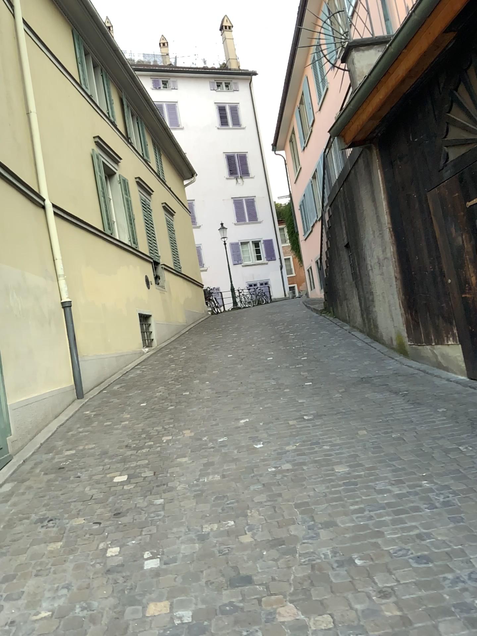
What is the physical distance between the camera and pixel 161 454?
4691mm

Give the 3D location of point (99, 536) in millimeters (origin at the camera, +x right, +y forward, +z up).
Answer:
(-842, 3191, -1326)

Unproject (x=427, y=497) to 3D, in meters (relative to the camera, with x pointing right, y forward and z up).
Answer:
(1.12, 3.16, -1.08)

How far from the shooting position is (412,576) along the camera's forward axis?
2.39m

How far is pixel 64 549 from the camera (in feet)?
10.1

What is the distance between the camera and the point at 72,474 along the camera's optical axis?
14.8 feet

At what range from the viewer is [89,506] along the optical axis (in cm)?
369

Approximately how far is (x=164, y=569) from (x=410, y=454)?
2005mm

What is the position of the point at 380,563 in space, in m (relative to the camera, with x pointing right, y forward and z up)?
(0.67, 2.52, -1.18)

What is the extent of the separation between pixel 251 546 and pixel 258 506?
49 cm

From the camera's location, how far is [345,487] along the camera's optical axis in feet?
11.3

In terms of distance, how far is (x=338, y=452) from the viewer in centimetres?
411

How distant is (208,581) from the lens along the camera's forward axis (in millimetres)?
2561

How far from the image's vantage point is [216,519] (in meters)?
3.22
